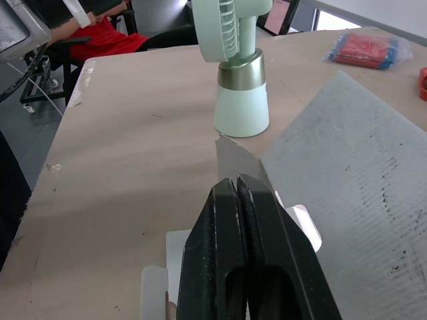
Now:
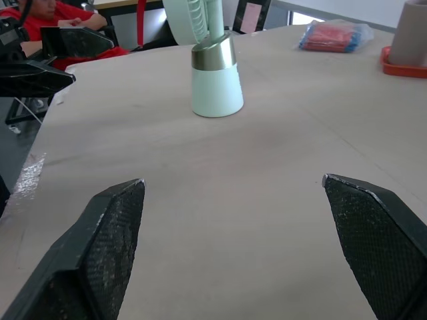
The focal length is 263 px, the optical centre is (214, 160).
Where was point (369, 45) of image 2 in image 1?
[407, 63]
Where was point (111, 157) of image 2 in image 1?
[129, 176]
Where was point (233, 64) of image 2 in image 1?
[262, 83]
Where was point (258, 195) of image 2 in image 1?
hidden
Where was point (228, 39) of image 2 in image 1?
[259, 58]
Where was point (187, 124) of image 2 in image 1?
[209, 143]
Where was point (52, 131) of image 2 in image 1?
[68, 137]
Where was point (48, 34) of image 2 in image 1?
moved
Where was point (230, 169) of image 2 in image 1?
hidden
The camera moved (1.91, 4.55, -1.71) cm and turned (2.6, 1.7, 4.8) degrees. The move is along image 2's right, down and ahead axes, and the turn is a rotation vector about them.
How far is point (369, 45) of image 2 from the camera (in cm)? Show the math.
Match in image 1: (407, 63)
Lens distortion: small
Corrected for the turn = (407, 63) rotated by (-2.6, -1.7, -4.8) degrees = (384, 63)
Disparity in y = 63 - 45 = 18 px
Pixels from centre = 63 - 160 = -97 px
Depth = (focal length * move down - pixels from centre * move ahead) / disparity = (263 * 4.55 - (-97) * (-1.71)) / 18 = (1196.65 - 165.87) / 18 = 1030.78 / 18 = 57.3 cm
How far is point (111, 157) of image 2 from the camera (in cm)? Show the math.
Match in image 1: (129, 176)
Lens distortion: small
Corrected for the turn = (129, 176) rotated by (-2.6, -1.7, -4.8) degrees = (122, 196)
Disparity in y = 196 - 157 = 39 px
Pixels from centre = 196 - 160 = 36 px
Depth = (focal length * move down - pixels from centre * move ahead) / disparity = (263 * 4.55 - 36 * (-1.71)) / 39 = (1196.65 - (-61.56)) / 39 = 1258.21 / 39 = 32.3 cm
